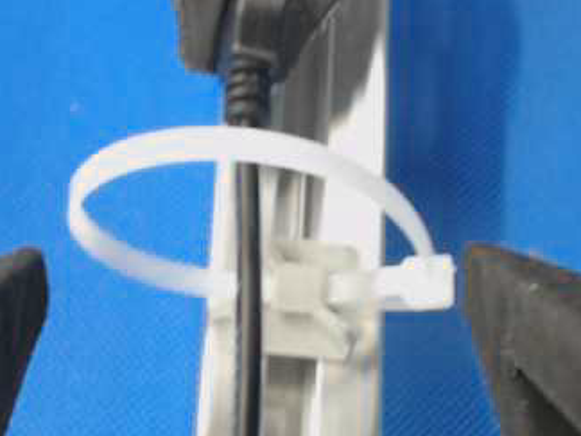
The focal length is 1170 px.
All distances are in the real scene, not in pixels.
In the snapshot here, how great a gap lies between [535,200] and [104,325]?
0.09m

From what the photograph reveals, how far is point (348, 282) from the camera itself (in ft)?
0.60

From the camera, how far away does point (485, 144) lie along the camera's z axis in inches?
9.23

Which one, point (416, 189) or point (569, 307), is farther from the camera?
point (416, 189)

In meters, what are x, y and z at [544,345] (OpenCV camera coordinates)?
(0.027, 0.013, 0.122)

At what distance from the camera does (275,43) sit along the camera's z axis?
0.593ft

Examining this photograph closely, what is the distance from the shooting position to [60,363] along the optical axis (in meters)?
0.21

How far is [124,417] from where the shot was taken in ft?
0.68

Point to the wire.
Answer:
[244,374]

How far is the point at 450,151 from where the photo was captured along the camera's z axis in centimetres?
23.3

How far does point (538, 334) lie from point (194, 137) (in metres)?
0.05

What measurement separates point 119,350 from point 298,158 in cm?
8.1

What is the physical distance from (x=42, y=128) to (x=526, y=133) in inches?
3.81

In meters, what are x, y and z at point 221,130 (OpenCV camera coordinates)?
(-0.008, -0.011, 0.142)

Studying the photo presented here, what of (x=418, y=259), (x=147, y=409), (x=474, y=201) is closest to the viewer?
(x=418, y=259)

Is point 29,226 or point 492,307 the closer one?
point 492,307

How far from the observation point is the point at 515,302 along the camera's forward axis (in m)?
0.13

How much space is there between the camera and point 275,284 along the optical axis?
18.0 cm
